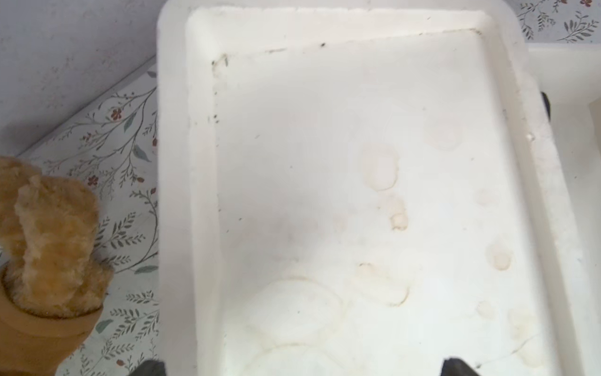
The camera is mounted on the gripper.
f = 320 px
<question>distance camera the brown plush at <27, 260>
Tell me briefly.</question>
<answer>The brown plush at <27, 260> lies at roughly 31.8 centimeters from the camera.</answer>
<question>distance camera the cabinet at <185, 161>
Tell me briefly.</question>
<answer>The cabinet at <185, 161> lies at roughly 14.7 centimeters from the camera.</answer>
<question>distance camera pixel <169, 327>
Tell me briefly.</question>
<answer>Pixel <169, 327> lies at roughly 13.3 centimeters from the camera.</answer>
